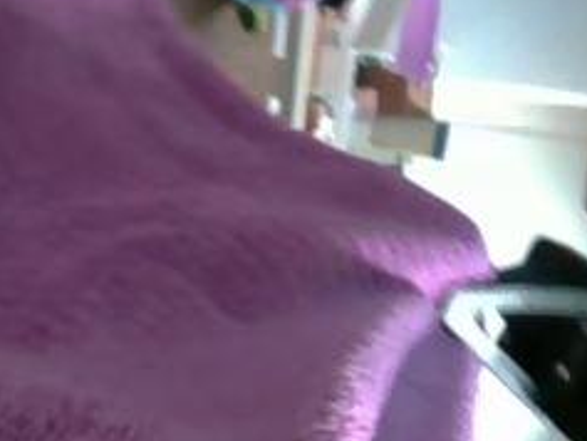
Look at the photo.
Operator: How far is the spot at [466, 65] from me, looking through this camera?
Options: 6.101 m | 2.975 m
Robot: 2.975 m
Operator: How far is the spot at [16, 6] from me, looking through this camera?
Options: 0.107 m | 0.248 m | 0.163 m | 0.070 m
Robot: 0.248 m
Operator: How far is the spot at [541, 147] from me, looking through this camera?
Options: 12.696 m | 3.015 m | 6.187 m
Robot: 3.015 m
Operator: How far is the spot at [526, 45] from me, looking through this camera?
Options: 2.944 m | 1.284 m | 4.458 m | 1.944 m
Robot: 2.944 m
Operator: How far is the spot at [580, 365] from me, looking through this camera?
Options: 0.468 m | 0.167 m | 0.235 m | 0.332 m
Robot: 0.332 m
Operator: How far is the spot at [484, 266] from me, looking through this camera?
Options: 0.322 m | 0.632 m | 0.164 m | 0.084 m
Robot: 0.322 m
